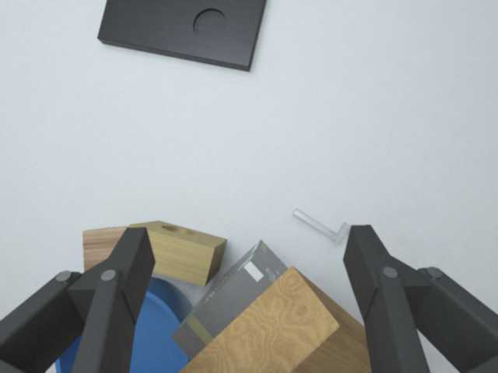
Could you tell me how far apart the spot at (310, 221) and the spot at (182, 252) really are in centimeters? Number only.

10.4

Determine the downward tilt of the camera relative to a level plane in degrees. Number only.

84

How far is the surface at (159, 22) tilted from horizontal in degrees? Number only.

0

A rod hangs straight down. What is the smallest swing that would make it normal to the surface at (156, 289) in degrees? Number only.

89

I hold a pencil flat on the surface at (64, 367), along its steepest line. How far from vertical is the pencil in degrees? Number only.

2

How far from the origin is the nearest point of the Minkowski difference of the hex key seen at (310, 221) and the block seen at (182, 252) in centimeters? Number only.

5.8

